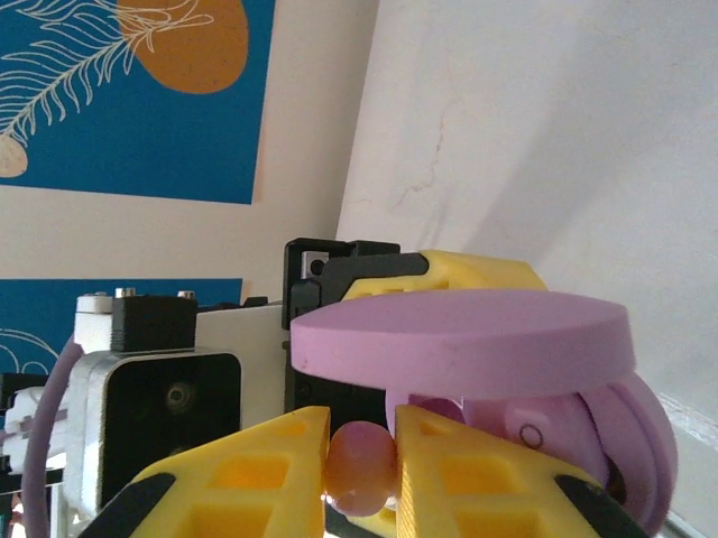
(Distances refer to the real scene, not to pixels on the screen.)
Tell me the distance between the spot at pixel (x=113, y=392) and the spot at pixel (x=192, y=326).
3.2 centimetres
So how far away from us is the spot at pixel (x=376, y=415) in this picture?
15.2 centimetres
If you measured straight from the spot at pixel (x=192, y=278) to the spot at pixel (x=103, y=96) with a ruler, what would you get?
27.4 centimetres
What's the difference between how far the spot at pixel (x=192, y=278) is and how far the spot at pixel (x=192, y=326) is from the camera?
54.6 centimetres
Which of the spot at pixel (x=113, y=392) or the spot at pixel (x=103, y=96) is the shorter distance from the camera?
The spot at pixel (x=113, y=392)
How far back from the lens is the spot at pixel (x=34, y=189)?
54.4 centimetres
